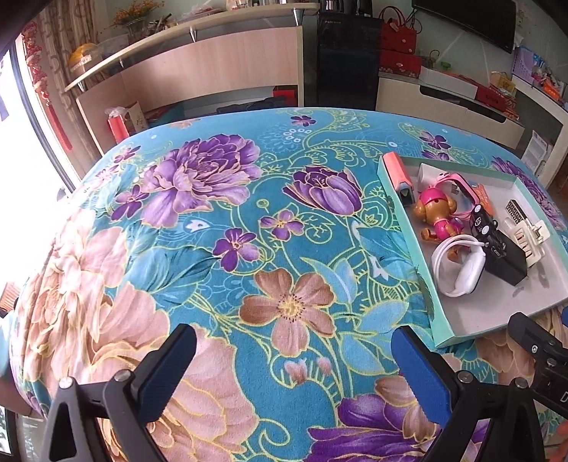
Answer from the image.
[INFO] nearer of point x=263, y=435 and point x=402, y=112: point x=263, y=435
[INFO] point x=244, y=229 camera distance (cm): 23.8
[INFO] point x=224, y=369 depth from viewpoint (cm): 15.1
